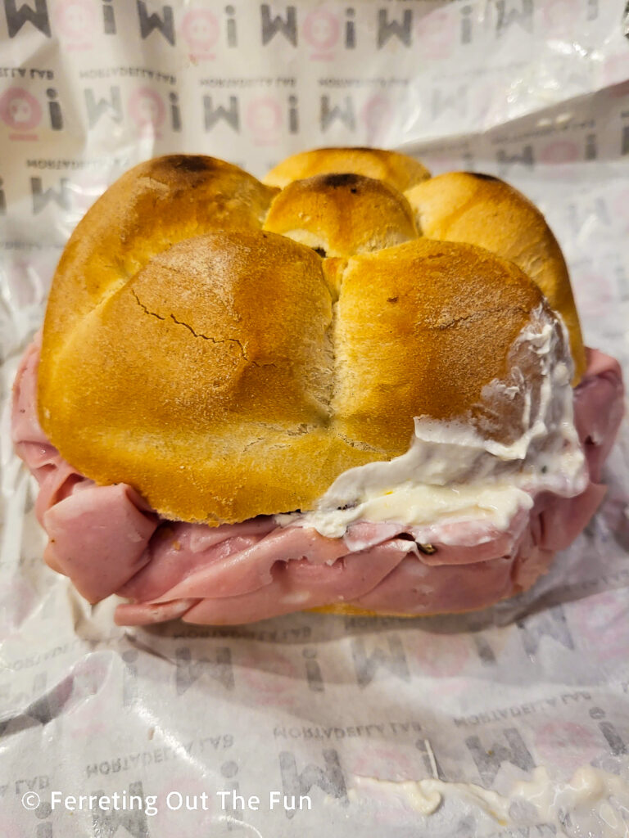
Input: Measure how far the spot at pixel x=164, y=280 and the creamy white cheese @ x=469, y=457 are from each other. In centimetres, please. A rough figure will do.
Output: Roughly 8 cm.
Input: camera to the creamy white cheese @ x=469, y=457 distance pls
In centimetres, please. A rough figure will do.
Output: About 19 cm from the camera.
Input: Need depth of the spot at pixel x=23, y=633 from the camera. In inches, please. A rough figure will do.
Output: Somewhere near 9 in.
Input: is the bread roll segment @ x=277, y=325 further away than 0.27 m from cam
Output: no
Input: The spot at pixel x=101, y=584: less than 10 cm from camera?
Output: no
